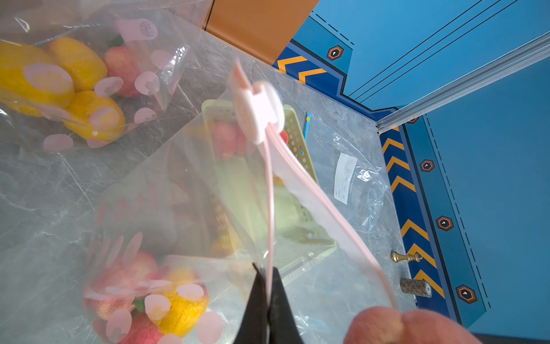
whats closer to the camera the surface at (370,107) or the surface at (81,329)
The surface at (81,329).
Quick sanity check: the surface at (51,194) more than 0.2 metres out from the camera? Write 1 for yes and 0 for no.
1
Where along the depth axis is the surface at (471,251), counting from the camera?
Approx. 0.595 metres.
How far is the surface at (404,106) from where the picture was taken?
Approx. 0.795 metres.
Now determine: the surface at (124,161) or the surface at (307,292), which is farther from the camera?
The surface at (307,292).
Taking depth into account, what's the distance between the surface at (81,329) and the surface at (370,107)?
Approx. 0.947 metres.
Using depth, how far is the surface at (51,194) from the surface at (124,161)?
Approx. 0.087 metres.
